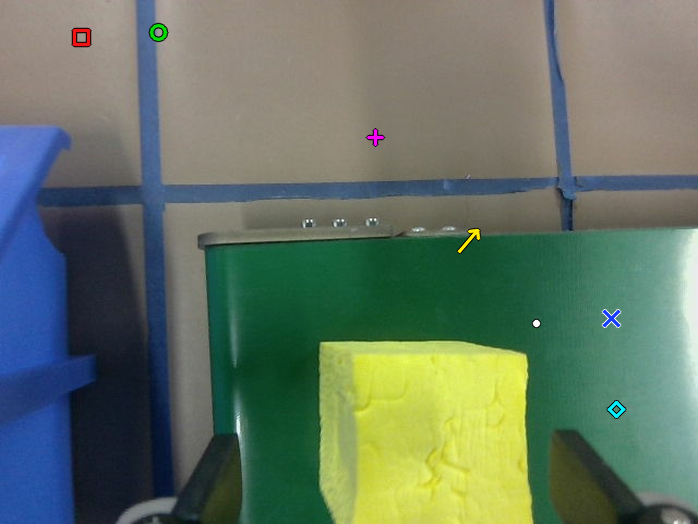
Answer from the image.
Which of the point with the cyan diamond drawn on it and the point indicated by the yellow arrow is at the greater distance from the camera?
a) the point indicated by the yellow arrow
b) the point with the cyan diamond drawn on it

a)

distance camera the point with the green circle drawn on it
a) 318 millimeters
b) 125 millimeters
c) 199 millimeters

a)

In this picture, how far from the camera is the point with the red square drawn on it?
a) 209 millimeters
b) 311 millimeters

b)

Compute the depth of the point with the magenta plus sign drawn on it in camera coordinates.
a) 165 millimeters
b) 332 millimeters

b)

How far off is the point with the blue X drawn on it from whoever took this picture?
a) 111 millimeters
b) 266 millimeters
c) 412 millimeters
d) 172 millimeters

b)

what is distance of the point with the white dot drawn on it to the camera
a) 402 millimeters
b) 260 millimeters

b)

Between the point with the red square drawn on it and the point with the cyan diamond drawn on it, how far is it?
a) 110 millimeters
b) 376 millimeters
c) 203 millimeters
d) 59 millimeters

b)

